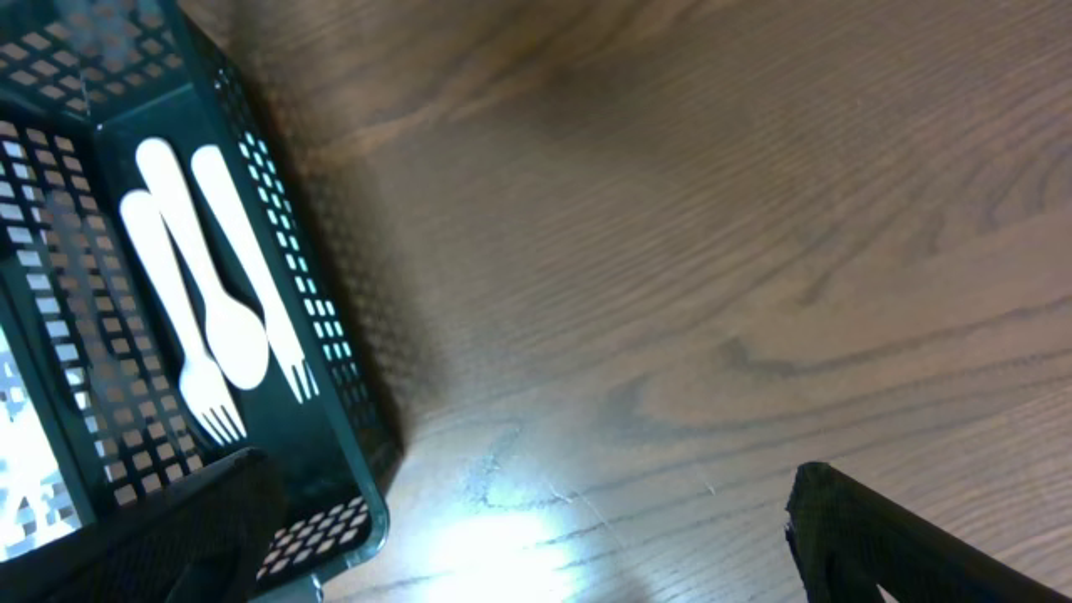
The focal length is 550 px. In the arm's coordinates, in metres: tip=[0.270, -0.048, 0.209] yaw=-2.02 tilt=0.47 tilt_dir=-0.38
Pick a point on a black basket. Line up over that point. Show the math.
Black basket: pixel (118, 76)
Spot straight below the gripper: (546, 375)
Error right in the image ≈ -0.238 m
Error up in the image ≈ 0.165 m
Image right, in the arm's axes = (cos(yaw), sin(yaw)) = (cos(-2.02), sin(-2.02)) = (-0.434, -0.901)
Image up, in the arm's axes = (-sin(yaw), cos(yaw)) = (0.901, -0.434)
Move = error right · image right + error up · image up = -0.238 · (-0.434, -0.901) + 0.165 · (0.901, -0.434) = (0.252, 0.143) m
Goal = tip + move = (0.270, -0.048) + (0.252, 0.143) = (0.522, 0.095) m
Distance to move = √(0.252² + 0.143²) = 0.290 m
Already lined up (within 0.02 m)? 0.290 ≥ 0.02, so no
